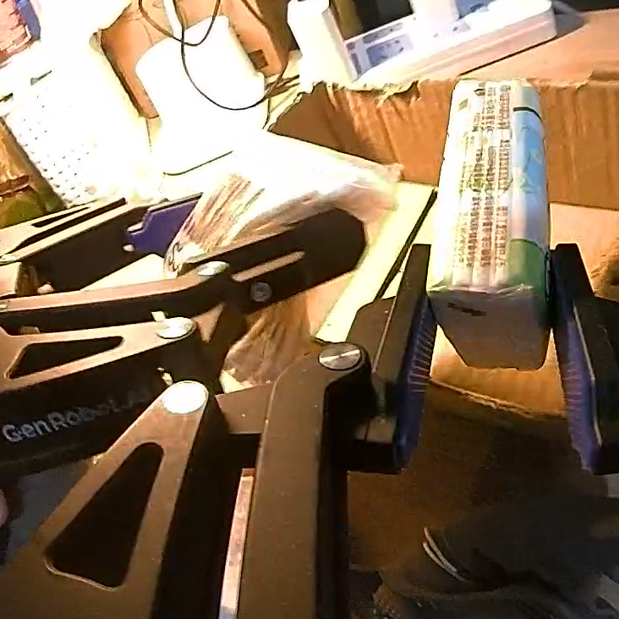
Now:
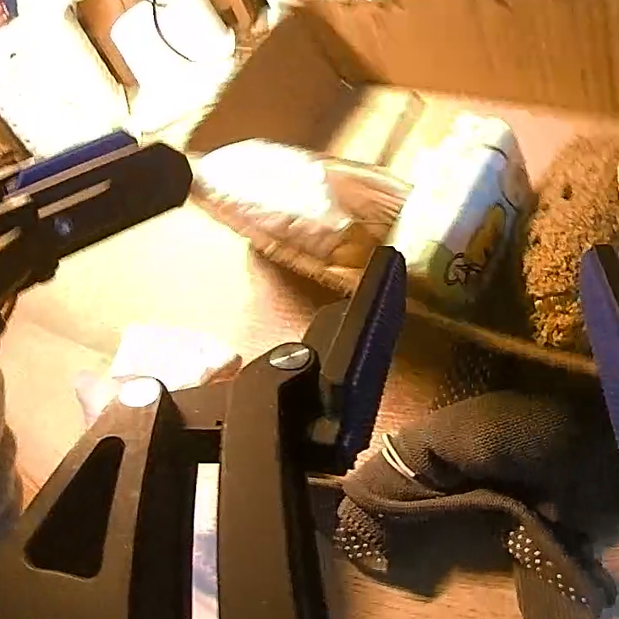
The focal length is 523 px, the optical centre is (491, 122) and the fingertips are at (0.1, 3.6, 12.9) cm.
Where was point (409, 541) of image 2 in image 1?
out of view
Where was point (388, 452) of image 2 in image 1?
[431, 549]
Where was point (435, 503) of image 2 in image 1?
[475, 596]
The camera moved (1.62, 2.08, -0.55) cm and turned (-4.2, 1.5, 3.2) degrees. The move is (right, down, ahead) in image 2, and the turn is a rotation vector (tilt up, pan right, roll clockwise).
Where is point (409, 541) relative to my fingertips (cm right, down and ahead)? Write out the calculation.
In image 1: out of view, so can't triangulate
Depth ≈ 12.1 cm
Right of the camera ≈ -2.5 cm
Down from the camera ≈ 12.9 cm
From the fingertips = (right, down, depth) - fingertips = (-2.5, 12.9, 12.1) - (0.1, 3.6, 12.9) = (-2.6, 9.3, -0.8) cm
If I closed now, would that point be between the fingertips? no
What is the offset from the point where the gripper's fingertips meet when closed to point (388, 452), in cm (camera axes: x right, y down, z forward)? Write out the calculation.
In image 1: (431, 549)
Lens distortion: too large to triangulate
Depth ≈ 13.6 cm
Right of the camera ≈ -3.2 cm
Down from the camera ≈ 10.2 cm
From the fingertips = (right, down, depth) - fingertips = (-3.2, 10.2, 13.6) - (0.1, 3.6, 12.9) = (-3.3, 6.6, 0.7) cm
If I closed now, would that point be between the fingertips? no
